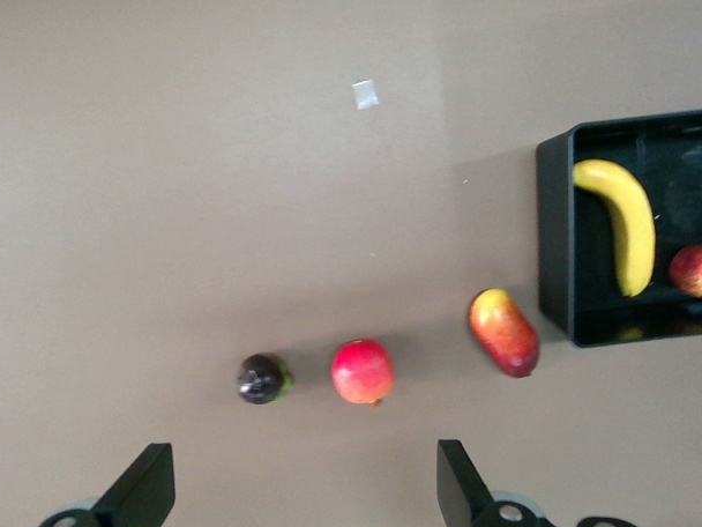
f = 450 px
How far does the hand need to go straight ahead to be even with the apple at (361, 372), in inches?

The apple at (361, 372) is 14.5 inches ahead.

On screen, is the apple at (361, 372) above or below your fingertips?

The apple at (361, 372) appears above the fingertips in the frame.

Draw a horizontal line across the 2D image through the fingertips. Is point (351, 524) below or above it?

In the 2D image, point (351, 524) is below the fingertips.

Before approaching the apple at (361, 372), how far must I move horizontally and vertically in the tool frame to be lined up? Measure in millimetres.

The gripper should go 41 millimetres right and 79 millimetres down.

